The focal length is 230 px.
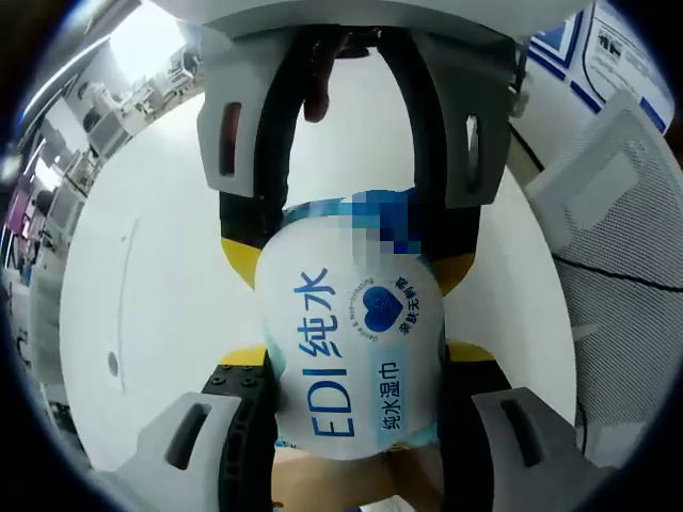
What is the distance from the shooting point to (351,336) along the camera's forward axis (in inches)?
3.05

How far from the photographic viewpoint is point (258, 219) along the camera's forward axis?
0.268 feet

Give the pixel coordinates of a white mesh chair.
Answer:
(618, 203)

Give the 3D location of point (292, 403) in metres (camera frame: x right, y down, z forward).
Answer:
(-0.024, 0.063, 0.074)

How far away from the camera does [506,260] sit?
0.180 m

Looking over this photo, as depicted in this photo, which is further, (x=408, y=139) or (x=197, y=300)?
(x=408, y=139)

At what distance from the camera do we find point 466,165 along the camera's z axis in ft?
0.205

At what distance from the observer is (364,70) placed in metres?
0.350

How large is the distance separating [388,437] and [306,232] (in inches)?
3.63

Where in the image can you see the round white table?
(149, 310)

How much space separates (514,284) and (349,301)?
0.589 ft

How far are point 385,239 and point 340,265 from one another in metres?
0.019

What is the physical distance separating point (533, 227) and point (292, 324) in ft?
0.836

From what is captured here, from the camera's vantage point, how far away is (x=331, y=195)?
22.3cm

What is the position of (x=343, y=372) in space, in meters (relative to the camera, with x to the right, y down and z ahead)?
(-0.003, 0.046, 0.075)

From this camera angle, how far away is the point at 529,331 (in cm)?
15.1

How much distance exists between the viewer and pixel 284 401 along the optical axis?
0.245 feet

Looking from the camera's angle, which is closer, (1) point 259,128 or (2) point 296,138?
(1) point 259,128

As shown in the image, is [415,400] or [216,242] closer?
[415,400]
